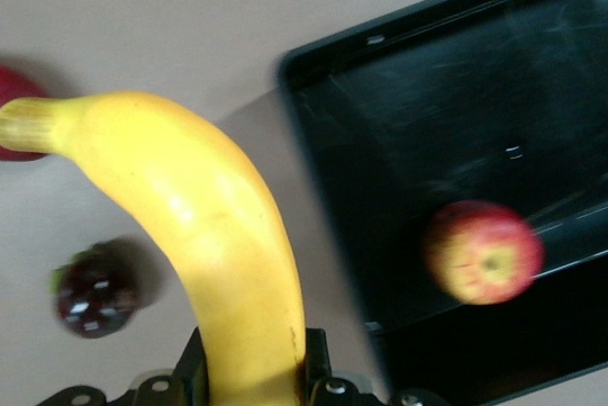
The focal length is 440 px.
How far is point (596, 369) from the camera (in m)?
0.283
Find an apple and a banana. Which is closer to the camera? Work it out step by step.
Apple: pixel (482, 253), depth ≈ 28.6 cm
Banana: pixel (171, 169), depth ≈ 11.8 cm
Comparison: 11.8 < 28.6
Answer: banana
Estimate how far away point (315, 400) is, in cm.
11.2
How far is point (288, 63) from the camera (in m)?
0.215
